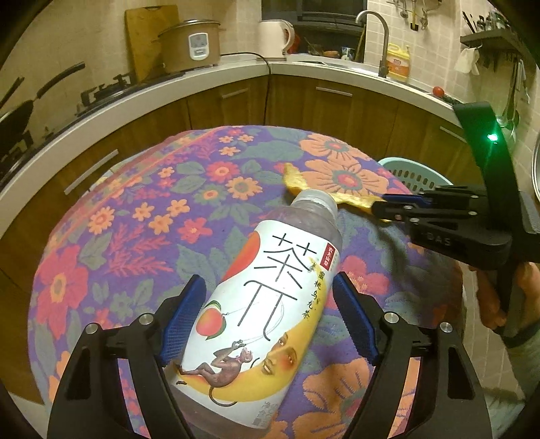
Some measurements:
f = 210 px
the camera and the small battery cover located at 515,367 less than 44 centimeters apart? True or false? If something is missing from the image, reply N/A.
N/A
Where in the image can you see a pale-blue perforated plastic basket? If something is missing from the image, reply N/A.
N/A
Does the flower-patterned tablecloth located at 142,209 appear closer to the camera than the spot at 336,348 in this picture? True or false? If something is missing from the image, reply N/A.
False.
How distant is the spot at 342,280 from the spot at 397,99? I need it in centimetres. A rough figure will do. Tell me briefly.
That's roughly 77 centimeters.
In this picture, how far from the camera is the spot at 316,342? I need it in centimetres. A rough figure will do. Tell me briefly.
Roughly 13 centimeters from the viewpoint.
